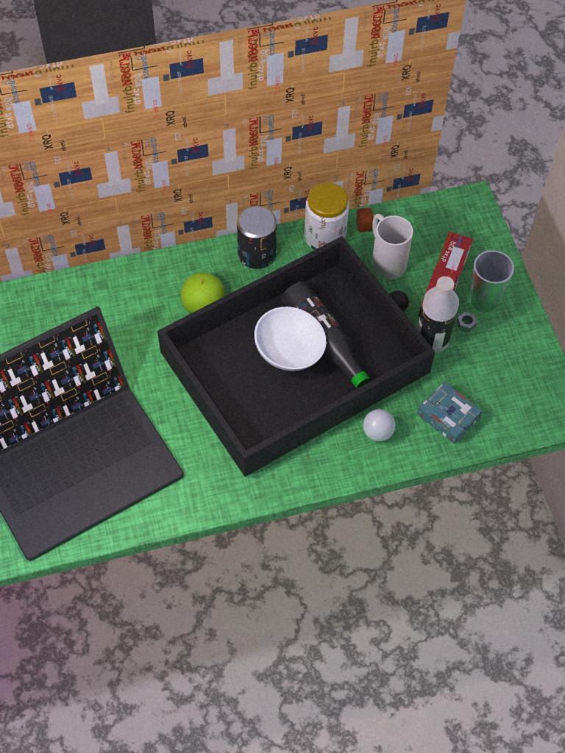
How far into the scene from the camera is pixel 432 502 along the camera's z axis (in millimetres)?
2994

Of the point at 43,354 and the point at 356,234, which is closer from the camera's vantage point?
the point at 43,354

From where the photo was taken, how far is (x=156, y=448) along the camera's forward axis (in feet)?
7.067

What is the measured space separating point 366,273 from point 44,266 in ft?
2.817

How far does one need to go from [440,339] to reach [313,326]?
9.14 inches

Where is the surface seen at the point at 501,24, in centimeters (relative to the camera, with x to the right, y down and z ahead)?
(68.0, -109.3, 379.9)

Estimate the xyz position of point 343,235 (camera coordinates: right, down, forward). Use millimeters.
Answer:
(117, -271, 2356)

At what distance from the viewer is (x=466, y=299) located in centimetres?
233.4

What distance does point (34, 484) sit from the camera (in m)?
2.115

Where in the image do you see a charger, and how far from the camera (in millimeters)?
(364, 219), 2373 millimeters

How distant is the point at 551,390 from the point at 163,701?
3.777 feet

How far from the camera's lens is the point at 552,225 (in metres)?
2.575

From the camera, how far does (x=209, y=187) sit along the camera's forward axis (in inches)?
105.72

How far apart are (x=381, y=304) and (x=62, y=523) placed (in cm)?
70.4

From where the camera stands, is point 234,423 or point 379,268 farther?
point 379,268

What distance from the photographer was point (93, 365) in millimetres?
2148

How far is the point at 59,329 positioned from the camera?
207.6 cm
